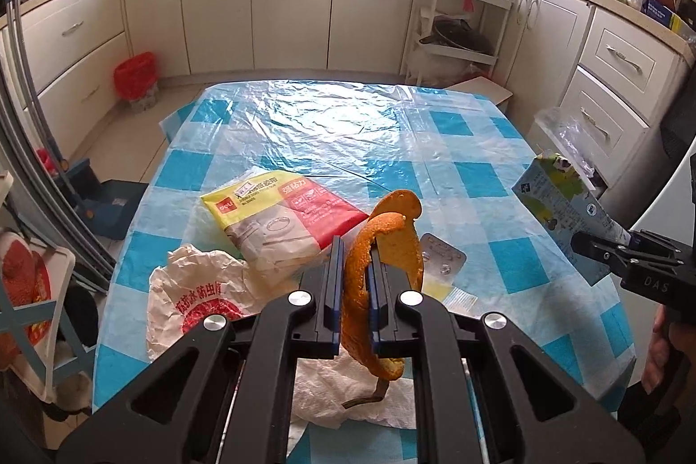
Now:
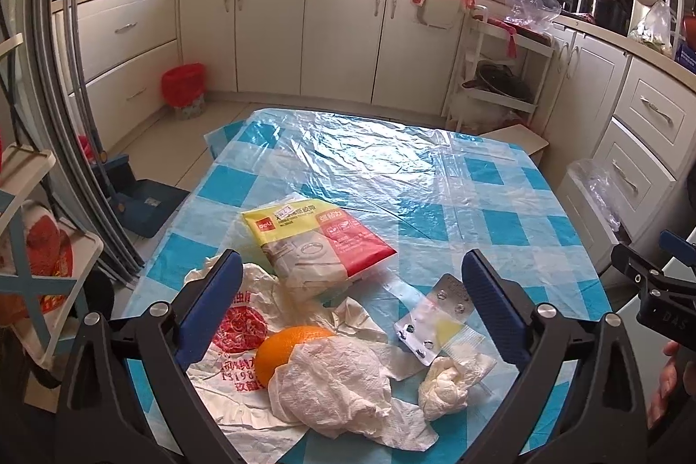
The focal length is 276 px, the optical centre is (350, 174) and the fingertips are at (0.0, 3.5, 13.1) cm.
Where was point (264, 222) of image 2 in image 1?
[225, 202]
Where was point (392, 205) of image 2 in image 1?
[358, 166]
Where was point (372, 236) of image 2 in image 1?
[341, 202]
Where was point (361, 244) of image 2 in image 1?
[330, 212]
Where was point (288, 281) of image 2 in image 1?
[258, 264]
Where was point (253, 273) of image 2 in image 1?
[219, 261]
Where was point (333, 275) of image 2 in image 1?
[305, 250]
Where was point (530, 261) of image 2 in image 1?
[511, 211]
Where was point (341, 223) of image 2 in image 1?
[306, 192]
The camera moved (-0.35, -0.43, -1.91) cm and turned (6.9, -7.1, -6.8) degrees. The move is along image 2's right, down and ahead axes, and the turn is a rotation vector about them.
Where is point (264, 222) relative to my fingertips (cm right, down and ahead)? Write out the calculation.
Same point in image 1: (225, 202)
Lens distortion: small
With the camera's turn undone = (225, 202) rotated by (-6.9, 7.1, 6.8) degrees = (258, 221)
Parallax in x = 258 − 264 = -6 px, too small to triangulate
Estimated depth ≈ 24.2 cm
Right of the camera ≈ -7.9 cm
Down from the camera ≈ 4.3 cm
From the fingertips = (right, down, depth) − fingertips = (-7.9, 4.3, 24.2) − (0.0, 3.5, 13.1) = (-7.9, 0.8, 11.1) cm
Between the fingers? no
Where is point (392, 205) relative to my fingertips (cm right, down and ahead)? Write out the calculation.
Same point in image 1: (358, 166)
Lens distortion: small
With the camera's turn undone = (358, 166) rotated by (-6.9, 7.1, 6.8) degrees = (392, 202)
Parallax in y = 202 − 205 = -3 px, too small to triangulate
Estimated depth ≈ 30.8 cm
Right of the camera = (x − centre x) × depth ÷ focal length = (392 − 350) × 30.8 ÷ 276 = 4.7 cm
Down from the camera = (y − centre y) × depth ÷ focal length = (205 − 174) × 30.8 ÷ 276 = 3.5 cm
From the fingertips = (right, down, depth) − fingertips = (4.7, 3.5, 30.8) − (0.0, 3.5, 13.1) = (4.7, 0.0, 17.7) cm
Between the fingers? no
